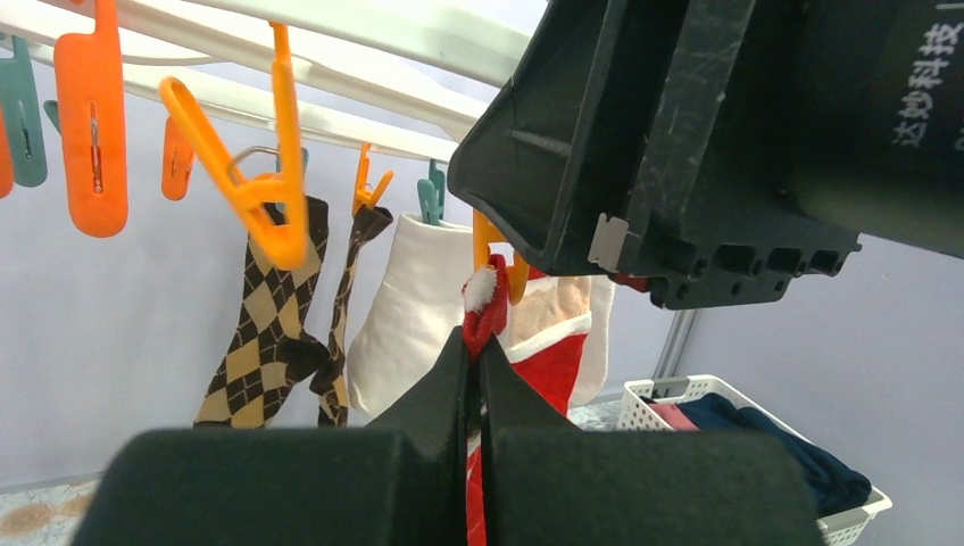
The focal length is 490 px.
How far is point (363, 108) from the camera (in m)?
0.52
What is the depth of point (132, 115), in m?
0.44
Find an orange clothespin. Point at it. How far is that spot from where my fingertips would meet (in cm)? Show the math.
Where the fingertips would meet: at (477, 340), depth: about 14.9 cm
Orange clothespin: at (89, 73), depth: about 13.2 cm
Forward = object depth - fingertip depth = 13.2 - 14.9 = -1.7 cm
Right of the fingertips: about -10.6 cm
Down from the fingertips: about -7.5 cm
Straight-line distance = sqrt(forward^2 + right^2 + down^2) = sqrt((-1.7)^2 + (-10.6)^2 + (-7.5)^2) = 13.1 cm
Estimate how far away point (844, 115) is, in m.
0.07
